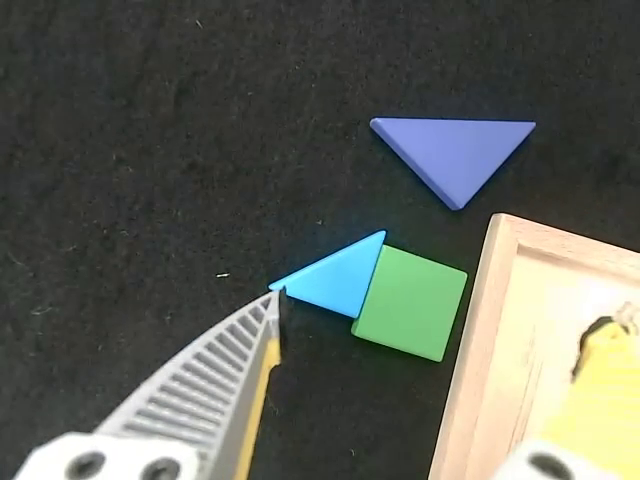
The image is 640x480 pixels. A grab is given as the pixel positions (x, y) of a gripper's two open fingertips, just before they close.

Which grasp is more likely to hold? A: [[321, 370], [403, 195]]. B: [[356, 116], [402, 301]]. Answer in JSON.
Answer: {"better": "A", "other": "finger_hits_object"}

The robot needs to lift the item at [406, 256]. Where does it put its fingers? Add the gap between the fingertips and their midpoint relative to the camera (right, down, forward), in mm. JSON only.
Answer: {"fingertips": [[335, 358], [403, 213]], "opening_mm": 60, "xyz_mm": [23, 19, 169]}

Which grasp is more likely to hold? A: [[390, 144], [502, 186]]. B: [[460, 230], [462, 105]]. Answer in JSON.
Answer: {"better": "B", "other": "slips"}

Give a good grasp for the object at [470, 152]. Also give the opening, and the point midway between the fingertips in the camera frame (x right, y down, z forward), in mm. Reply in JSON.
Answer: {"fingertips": [[450, 95], [451, 239]], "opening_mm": 55, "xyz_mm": [54, -26, 175]}

